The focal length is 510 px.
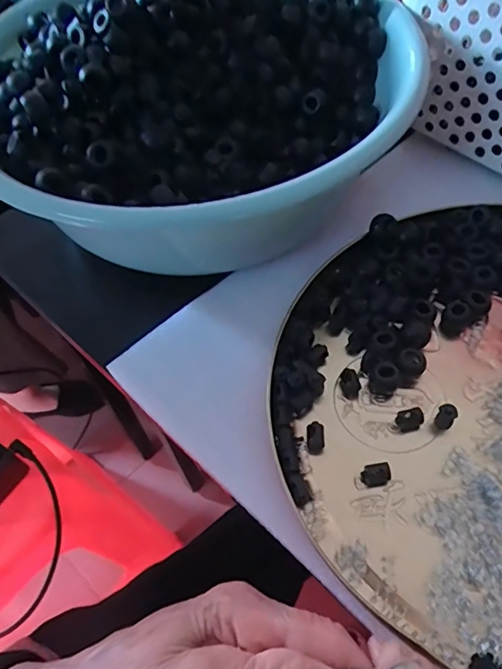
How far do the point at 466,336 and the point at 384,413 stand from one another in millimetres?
78

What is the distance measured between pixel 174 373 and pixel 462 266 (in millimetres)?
204

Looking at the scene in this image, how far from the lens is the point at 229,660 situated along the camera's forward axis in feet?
0.611

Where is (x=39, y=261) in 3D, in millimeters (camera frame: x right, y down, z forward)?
(-181, -62, 444)

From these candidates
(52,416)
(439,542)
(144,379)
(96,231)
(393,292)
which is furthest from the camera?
(52,416)

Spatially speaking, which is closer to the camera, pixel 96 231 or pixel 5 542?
pixel 96 231

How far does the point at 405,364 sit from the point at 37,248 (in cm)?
30.5

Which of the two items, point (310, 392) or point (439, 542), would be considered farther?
point (310, 392)

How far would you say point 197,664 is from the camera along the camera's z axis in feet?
0.605

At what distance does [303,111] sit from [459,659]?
0.341m

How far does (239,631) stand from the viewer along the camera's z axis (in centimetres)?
19.9

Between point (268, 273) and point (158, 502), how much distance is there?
72.4cm

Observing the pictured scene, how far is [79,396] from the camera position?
105.8 cm

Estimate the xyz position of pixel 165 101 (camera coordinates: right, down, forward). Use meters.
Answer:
(-0.053, -0.145, 0.330)

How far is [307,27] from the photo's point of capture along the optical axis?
0.365 m

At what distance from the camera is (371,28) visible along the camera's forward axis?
0.364m

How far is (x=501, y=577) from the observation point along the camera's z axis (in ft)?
0.751

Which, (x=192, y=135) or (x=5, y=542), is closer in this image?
(x=192, y=135)

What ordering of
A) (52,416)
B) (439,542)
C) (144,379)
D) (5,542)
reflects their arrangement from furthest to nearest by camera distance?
(52,416) > (5,542) > (144,379) > (439,542)

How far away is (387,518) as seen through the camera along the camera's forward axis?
250mm

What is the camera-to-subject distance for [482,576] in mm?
228

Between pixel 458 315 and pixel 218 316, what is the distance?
156 millimetres

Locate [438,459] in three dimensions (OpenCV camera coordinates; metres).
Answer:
(0.101, 0.068, 0.268)
